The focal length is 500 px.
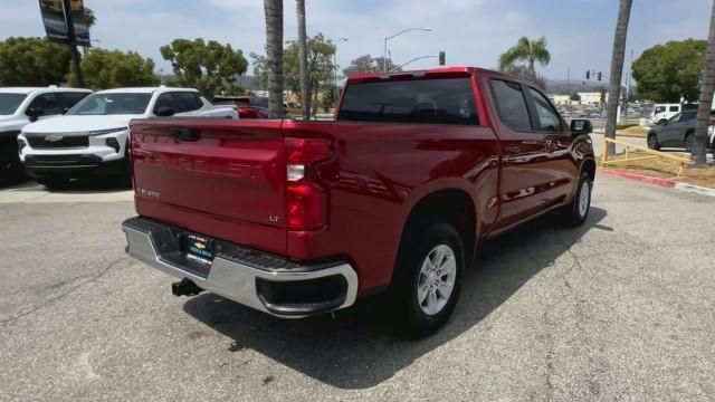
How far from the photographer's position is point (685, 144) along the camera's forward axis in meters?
18.4

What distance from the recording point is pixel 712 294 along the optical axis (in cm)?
424

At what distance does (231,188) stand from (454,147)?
1.52m

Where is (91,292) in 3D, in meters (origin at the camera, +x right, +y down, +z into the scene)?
(-2.23, 0.76, 4.22)

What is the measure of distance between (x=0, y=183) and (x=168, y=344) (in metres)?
8.74

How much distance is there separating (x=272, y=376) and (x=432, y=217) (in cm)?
147

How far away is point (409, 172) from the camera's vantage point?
9.87ft

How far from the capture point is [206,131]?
289cm

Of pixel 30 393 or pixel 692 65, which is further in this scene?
pixel 692 65

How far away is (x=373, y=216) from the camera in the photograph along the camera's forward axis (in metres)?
2.79

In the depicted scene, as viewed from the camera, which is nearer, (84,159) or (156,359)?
(156,359)

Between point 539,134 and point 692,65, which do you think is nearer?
point 539,134

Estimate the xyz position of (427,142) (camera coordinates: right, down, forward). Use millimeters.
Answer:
(438, -368, 3170)

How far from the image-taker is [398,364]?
10.1 feet

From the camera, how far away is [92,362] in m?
3.10

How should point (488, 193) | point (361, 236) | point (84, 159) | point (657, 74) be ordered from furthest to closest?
point (657, 74)
point (84, 159)
point (488, 193)
point (361, 236)

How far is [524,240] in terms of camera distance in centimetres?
592

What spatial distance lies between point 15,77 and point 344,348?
185 ft

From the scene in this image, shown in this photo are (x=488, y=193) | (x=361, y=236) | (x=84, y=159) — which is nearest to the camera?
(x=361, y=236)

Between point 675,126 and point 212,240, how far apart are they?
20.2m

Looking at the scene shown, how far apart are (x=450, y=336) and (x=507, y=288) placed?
1114mm

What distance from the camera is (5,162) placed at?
972 cm

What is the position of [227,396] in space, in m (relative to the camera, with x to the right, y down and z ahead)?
(-0.71, 1.06, 2.74)
